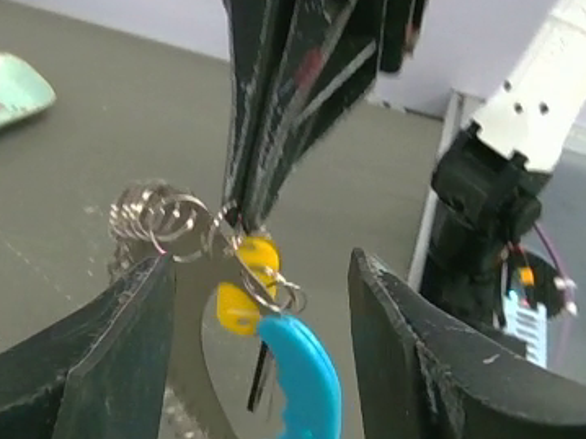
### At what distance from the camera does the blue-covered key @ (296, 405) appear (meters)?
Depth: 0.242m.

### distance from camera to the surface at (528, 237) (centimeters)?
67.9cm.

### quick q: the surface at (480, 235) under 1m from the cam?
Yes

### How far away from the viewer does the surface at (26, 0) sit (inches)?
37.7in.

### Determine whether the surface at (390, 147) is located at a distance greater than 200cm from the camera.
No

